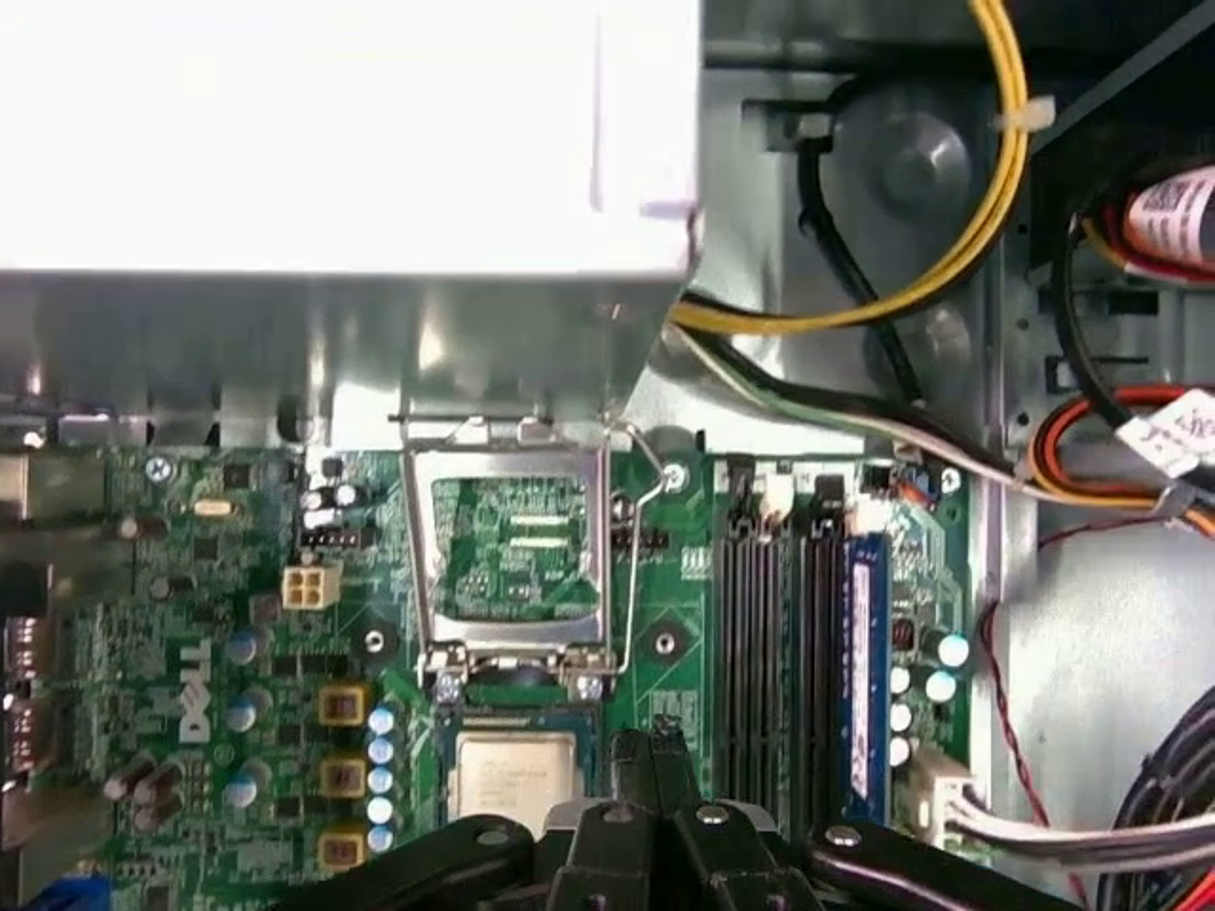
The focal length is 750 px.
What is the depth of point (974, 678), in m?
0.205
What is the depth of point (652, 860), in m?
0.091
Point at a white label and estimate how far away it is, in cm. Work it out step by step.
Pixel: (196, 659)
Endpoints: (194, 648), (194, 743)
Span in the image = 743 − 648 = 95 px
True span ≈ 2.5 cm
Distance from the camera = focal length × true span / span in the image = 750 × 2.5 / 95 = 19.7 cm
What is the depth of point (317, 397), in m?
0.155
